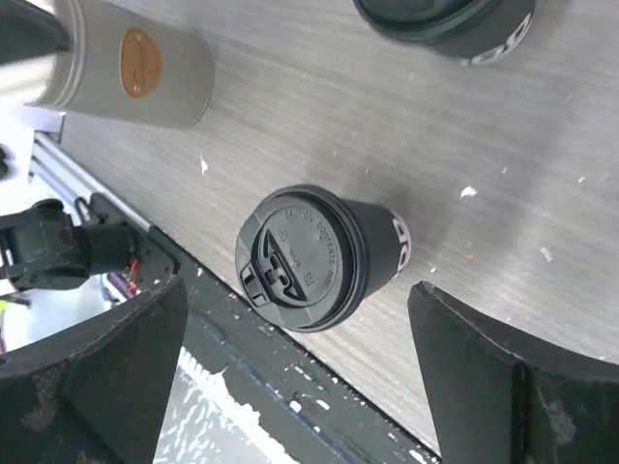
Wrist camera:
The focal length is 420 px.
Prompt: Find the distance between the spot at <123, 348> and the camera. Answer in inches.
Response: 3.8 in

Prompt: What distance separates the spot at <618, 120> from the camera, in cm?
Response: 24.6 cm

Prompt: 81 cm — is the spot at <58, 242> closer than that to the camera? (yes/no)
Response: yes

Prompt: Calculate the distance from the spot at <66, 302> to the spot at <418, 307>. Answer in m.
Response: 0.693 m

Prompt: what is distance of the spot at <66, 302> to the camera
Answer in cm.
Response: 67.2 cm

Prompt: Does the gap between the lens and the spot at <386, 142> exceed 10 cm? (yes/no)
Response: yes

